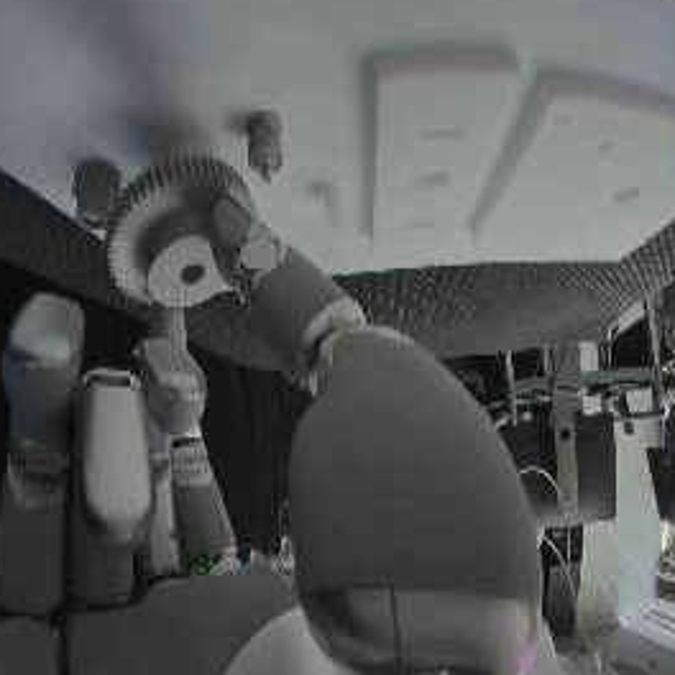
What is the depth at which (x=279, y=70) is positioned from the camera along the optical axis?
104 mm

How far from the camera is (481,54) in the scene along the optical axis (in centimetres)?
10.2

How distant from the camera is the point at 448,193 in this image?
168 mm

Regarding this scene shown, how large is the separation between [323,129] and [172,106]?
0.06 m

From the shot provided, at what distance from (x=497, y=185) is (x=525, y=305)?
0.830 ft

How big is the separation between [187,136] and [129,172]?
1.39 inches

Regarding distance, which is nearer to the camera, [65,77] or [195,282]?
[65,77]

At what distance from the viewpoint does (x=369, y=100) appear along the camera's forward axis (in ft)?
0.40

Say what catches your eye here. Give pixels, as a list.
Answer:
- small gear (180, 239)

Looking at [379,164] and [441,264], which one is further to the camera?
[441,264]

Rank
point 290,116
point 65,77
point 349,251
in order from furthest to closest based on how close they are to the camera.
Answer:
point 349,251, point 290,116, point 65,77

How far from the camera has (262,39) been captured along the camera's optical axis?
0.09 meters

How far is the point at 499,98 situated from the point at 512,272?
0.20 metres

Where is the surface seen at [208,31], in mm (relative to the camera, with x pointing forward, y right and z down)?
(86, -34, -76)

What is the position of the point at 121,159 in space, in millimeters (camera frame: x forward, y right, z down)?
(123, -90, -65)

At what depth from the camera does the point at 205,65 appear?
9.6cm

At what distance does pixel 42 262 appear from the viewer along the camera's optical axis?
0.612 ft

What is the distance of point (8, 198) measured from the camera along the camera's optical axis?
12.0cm
